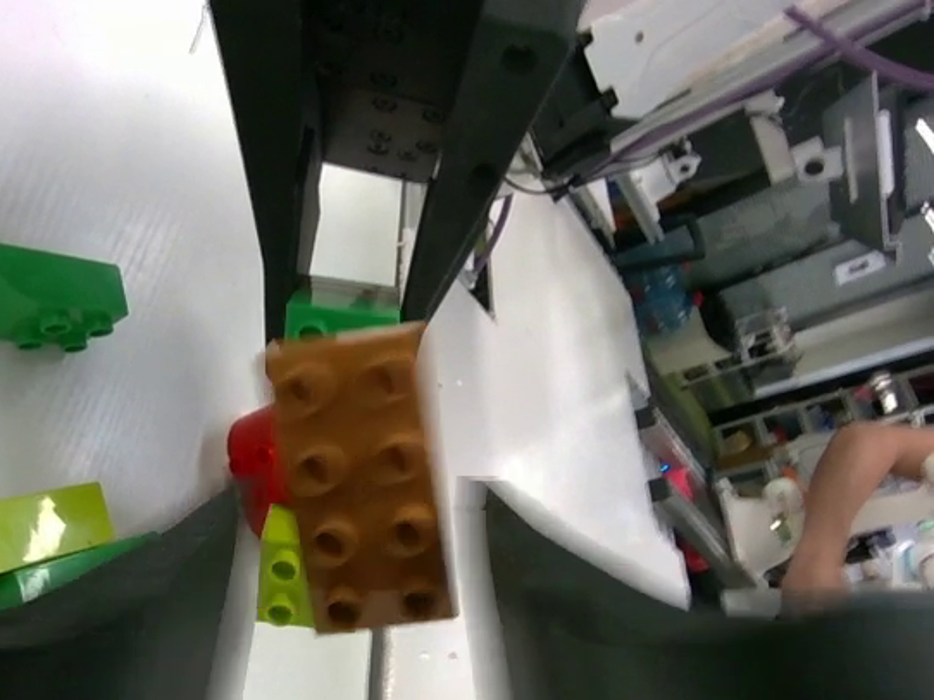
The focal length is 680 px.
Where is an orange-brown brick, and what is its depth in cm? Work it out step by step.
Pixel: (350, 431)
Opposite edges: (342, 334), (380, 625)
Span in the image = √((380 − 342)² + (625 − 334)²) = 293 px
Real span ≈ 5.8 cm
Distance = focal length × real span ÷ span in the image = 680 × 5.8 ÷ 293 = 13.5 cm
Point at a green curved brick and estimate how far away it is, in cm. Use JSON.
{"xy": [28, 297], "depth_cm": 20.6}
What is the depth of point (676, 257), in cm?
203.1
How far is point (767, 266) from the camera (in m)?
5.018
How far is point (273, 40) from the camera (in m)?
0.152
